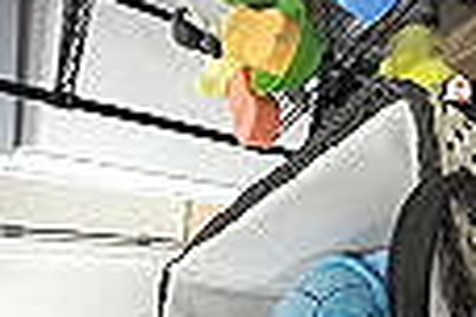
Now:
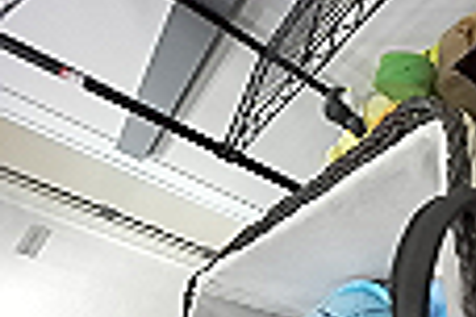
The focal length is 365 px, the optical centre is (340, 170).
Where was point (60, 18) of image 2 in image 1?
out of view
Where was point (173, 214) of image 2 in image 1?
[89, 214]
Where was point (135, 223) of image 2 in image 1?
[48, 234]
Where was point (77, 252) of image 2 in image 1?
out of view
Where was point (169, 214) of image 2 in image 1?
[84, 215]
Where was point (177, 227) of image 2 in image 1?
[99, 226]
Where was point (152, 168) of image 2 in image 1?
[29, 163]
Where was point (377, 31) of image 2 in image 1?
out of view
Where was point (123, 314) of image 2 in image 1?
out of view
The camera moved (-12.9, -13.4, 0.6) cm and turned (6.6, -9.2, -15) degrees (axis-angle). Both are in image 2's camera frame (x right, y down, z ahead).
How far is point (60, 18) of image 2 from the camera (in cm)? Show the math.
Match in image 1: out of view, so can't triangulate
Depth: about 94.4 cm
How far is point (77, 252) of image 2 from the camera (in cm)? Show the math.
Match in image 1: out of view, so can't triangulate
Depth: about 241.5 cm
